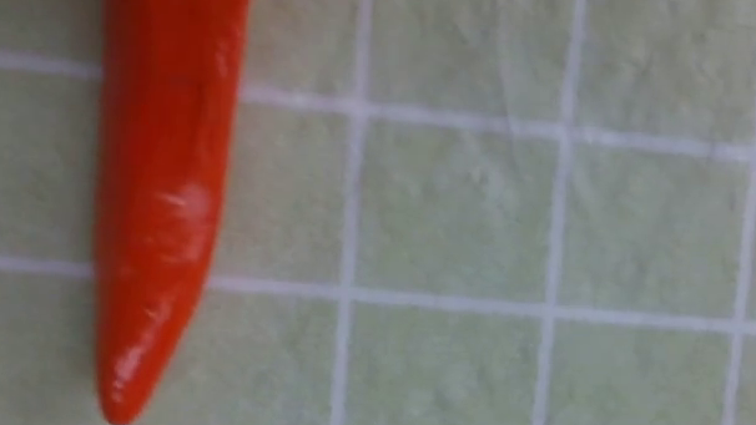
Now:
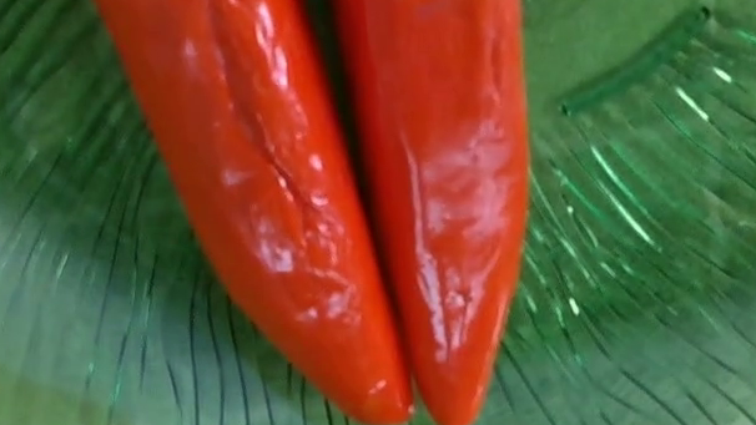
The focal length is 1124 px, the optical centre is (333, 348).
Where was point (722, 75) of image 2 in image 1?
out of view
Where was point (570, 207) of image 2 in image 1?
out of view
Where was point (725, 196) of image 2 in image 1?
out of view
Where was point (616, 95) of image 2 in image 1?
out of view
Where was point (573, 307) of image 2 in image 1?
out of view
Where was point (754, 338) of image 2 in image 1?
out of view
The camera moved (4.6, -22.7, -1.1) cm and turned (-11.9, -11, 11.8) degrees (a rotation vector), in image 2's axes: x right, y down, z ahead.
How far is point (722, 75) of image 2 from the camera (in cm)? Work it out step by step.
Match in image 1: out of view, so can't triangulate
Estimated depth ≈ 18.2 cm
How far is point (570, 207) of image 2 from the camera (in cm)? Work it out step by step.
Match in image 1: out of view, so can't triangulate
Estimated depth ≈ 18.7 cm
